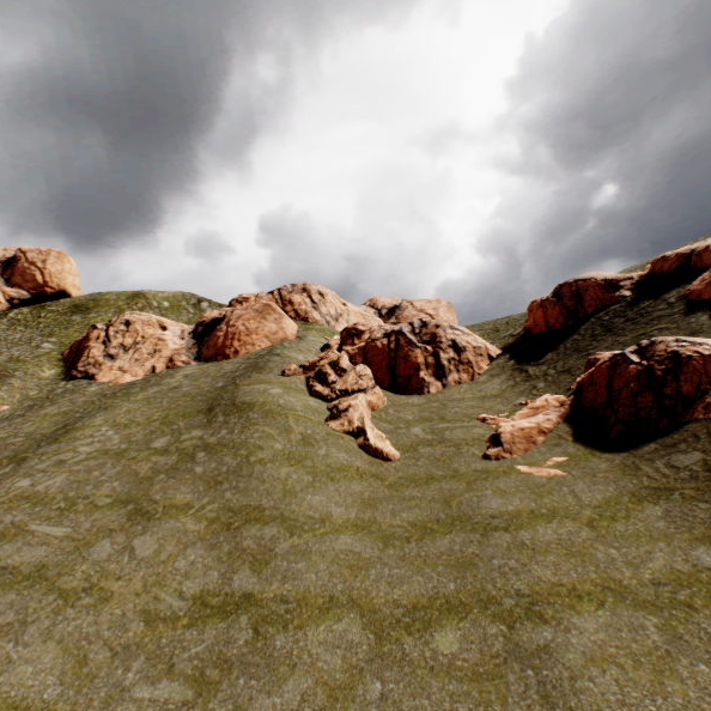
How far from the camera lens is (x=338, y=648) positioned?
29.1ft

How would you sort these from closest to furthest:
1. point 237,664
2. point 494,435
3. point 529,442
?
point 237,664 → point 529,442 → point 494,435

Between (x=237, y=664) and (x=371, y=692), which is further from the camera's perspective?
(x=237, y=664)

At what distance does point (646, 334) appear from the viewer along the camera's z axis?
19498 millimetres

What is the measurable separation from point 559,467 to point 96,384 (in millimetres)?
34447

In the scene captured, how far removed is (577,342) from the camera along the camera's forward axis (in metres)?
23.9

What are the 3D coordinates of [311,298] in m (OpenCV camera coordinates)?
(-6.72, -8.74, 59.19)

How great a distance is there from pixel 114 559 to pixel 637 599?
14303 mm

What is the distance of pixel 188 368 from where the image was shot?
32.3 m

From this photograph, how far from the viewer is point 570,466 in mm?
14134

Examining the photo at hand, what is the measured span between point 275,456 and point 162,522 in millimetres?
4811

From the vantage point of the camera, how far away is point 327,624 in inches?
373

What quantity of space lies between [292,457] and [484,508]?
808 centimetres

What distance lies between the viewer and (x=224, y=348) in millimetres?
32953

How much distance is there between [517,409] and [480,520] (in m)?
9.62

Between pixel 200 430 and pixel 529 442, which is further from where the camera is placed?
pixel 200 430

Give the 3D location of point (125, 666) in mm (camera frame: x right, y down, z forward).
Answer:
(-5390, 7280, 9108)

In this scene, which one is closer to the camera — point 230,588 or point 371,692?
point 371,692

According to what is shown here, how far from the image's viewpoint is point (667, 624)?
7834 millimetres

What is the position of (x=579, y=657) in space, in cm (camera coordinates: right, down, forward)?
(437, 589, 748)

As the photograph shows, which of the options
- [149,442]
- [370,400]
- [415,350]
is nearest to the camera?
[149,442]

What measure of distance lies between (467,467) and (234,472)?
9.58 meters

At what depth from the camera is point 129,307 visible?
181 ft
